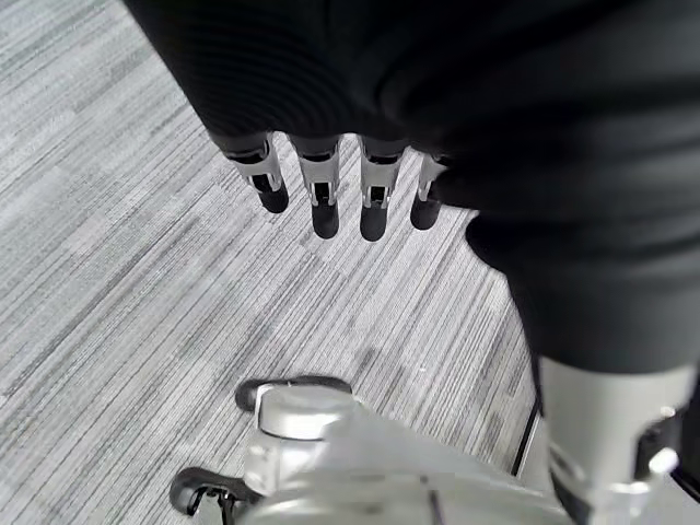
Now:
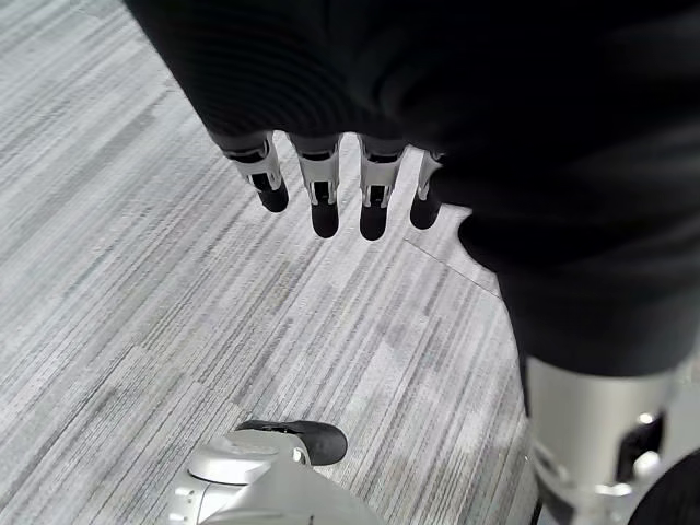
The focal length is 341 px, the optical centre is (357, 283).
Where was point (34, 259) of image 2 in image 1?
[125, 98]
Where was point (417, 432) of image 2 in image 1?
[452, 289]
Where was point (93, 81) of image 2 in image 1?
out of view
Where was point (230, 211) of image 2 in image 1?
hidden
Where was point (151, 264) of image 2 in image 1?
hidden
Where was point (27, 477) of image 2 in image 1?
[123, 279]
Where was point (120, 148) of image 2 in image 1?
hidden
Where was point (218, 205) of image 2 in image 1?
hidden
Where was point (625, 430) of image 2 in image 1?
on the gripper
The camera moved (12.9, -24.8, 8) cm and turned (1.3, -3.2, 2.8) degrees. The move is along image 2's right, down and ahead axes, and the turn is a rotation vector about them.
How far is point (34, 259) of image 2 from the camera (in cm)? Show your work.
In image 1: (125, 98)
Lens distortion: small
With the camera's turn undone = (125, 98) rotated by (-1.3, 3.2, -2.8) degrees = (146, 125)
Parallax in y = 125 - 259 = -134 px
Pixels from centre = 125 - 283 = -158 px
Depth = (focal length × move down - pixels from centre × move ahead) / parallax = (341 × (-24.8) - (-158) × 8) / (-134) = (-8456.8 - (-1264)) / (-134) = -7192.8 / (-134) = 53.7 cm
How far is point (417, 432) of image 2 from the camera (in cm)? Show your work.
In image 1: (452, 289)
Lens distortion: small
With the camera's turn undone = (452, 289) rotated by (-1.3, 3.2, -2.8) degrees = (473, 292)
Parallax in y = 292 - 432 = -140 px
Pixels from centre = 292 - 283 = 9 px
Depth = (focal length × move down - pixels from centre × move ahead) / parallax = (341 × (-24.8) - 9 × 8) / (-140) = (-8456.8 - 72) / (-140) = -8528.8 / (-140) = 60.9 cm
